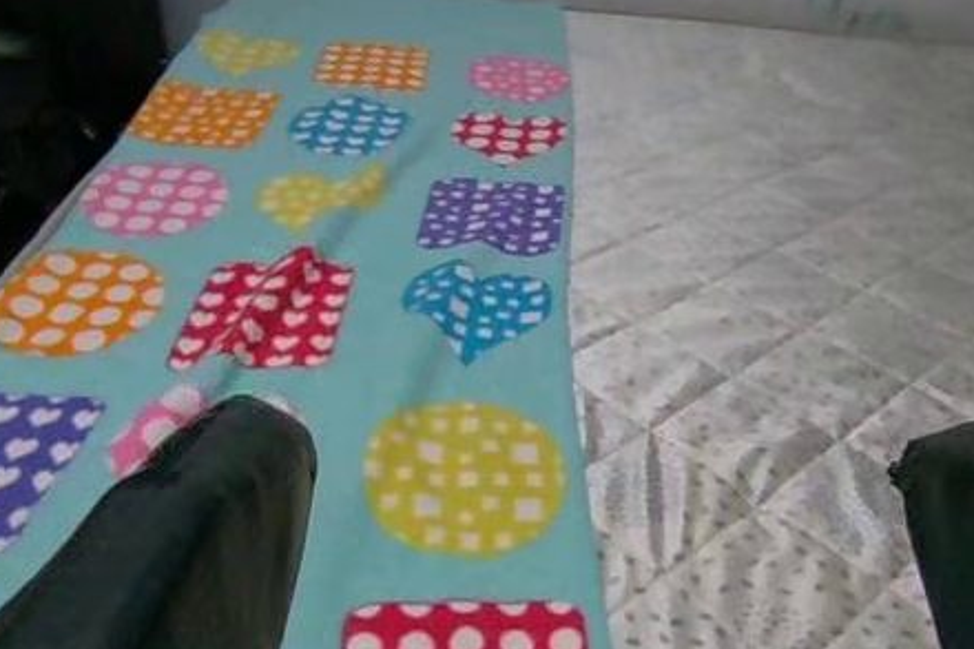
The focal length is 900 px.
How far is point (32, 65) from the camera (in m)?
1.086
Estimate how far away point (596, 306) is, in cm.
76.0
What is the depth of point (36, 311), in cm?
68.8
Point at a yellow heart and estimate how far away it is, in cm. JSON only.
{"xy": [237, 54], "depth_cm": 108.1}
